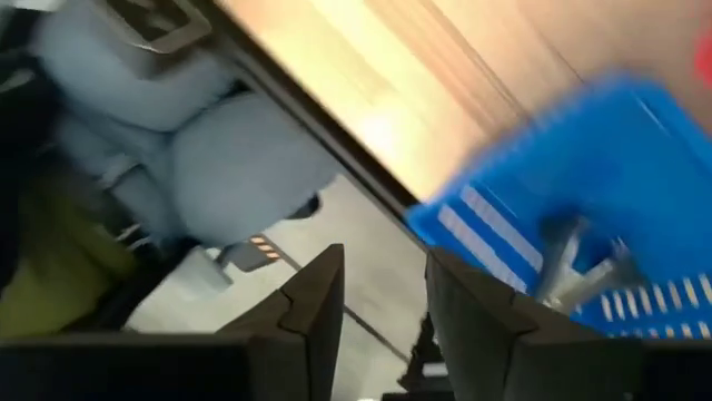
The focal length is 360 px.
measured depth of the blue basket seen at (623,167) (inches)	7.2
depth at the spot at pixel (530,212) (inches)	8.7
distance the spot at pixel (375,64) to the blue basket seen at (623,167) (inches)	5.6
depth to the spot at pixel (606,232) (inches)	8.2
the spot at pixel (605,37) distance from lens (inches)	6.1
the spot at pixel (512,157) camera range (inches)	5.7
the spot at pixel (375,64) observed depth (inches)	8.2
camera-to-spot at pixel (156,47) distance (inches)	7.8
